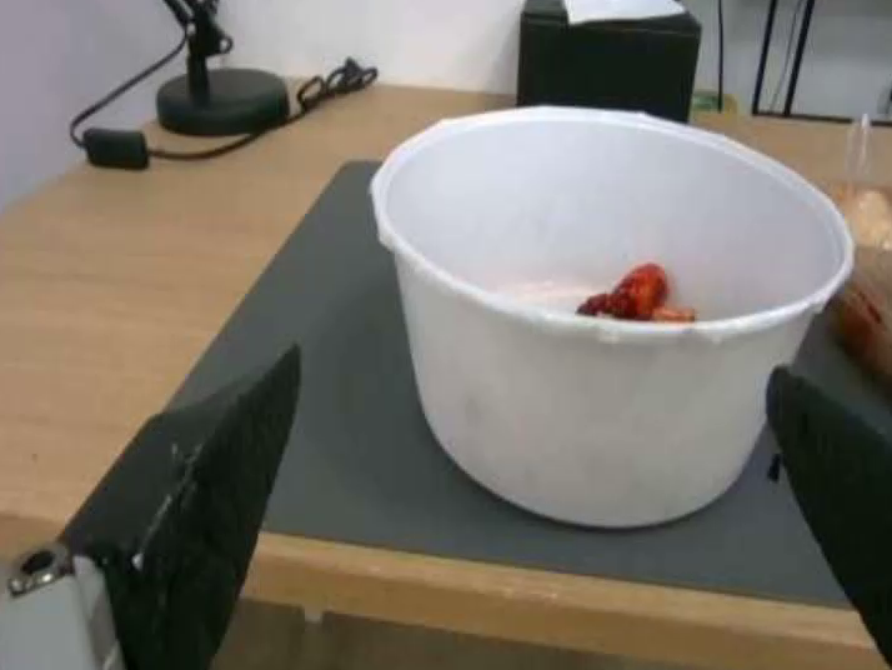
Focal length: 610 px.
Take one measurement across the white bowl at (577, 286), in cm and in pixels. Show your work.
Physical size ~ 22.3 cm
Edges: (473, 478), (667, 122)
Size in pixels = sqrt((667 - 473)**2 + (478 - 122)**2) = 405 px
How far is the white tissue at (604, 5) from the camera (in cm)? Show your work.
Physical size ~ 12.6 cm
Edges: (567, 8), (674, 0)
Size in pixels = sqrt((674 - 567)**2 + (8 - 0)**2) = 107 px
Depth = focal length * physical size / size in pixels = 610 * 12.6 / 107 = 71.8 cm
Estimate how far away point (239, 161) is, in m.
0.615
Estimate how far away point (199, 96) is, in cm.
68.0
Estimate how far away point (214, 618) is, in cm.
9.2
